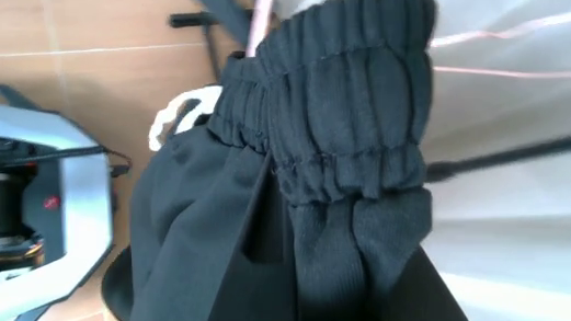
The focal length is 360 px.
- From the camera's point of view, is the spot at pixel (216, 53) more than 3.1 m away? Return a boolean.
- False
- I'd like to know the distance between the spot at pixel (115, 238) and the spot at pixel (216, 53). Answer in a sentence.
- The 3D distance between the spot at pixel (115, 238) and the spot at pixel (216, 53) comes to 0.697 m.
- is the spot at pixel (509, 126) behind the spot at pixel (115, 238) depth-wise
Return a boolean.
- False
